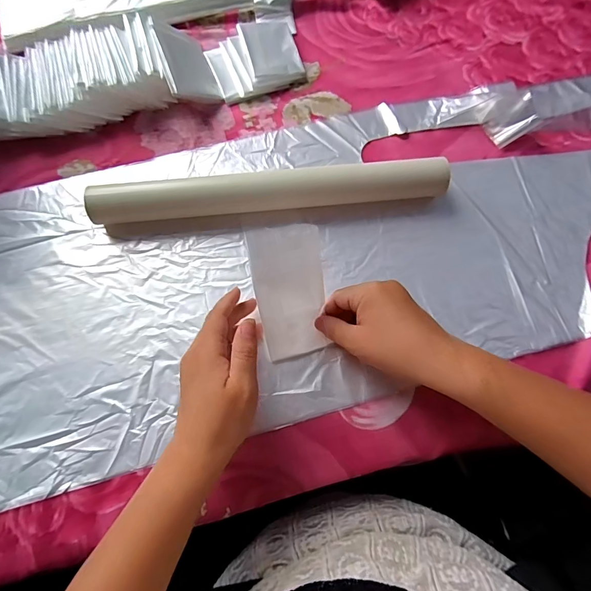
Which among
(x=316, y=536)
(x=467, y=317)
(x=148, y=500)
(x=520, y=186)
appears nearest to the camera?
(x=148, y=500)

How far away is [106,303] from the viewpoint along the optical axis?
0.362 meters

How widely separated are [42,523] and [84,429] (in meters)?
0.079

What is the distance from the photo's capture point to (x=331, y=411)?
0.344 m

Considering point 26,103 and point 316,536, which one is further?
point 26,103

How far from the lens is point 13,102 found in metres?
0.385

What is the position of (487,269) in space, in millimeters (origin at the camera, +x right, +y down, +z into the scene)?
(195, -26, 381)

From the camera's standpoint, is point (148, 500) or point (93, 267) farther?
point (93, 267)

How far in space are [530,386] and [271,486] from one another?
0.222 m

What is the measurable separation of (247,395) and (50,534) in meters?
0.220

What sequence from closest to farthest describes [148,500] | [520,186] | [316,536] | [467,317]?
[148,500] → [316,536] → [467,317] → [520,186]

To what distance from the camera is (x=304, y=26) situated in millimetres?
468

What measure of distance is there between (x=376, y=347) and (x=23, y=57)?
48.3 cm

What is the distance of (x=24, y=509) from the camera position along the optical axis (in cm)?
31.4

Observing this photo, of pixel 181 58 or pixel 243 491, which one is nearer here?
pixel 243 491

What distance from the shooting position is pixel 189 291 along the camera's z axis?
37.0 cm

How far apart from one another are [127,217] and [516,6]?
55.1 cm

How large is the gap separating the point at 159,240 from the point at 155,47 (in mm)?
217

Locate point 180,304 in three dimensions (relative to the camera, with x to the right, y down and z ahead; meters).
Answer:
(-0.114, 0.009, 0.366)

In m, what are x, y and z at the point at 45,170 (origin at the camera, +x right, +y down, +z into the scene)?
(-0.277, -0.138, 0.401)

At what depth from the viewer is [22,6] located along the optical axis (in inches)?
17.32

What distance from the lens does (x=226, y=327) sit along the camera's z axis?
304 millimetres

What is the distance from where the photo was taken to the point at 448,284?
37.6 cm
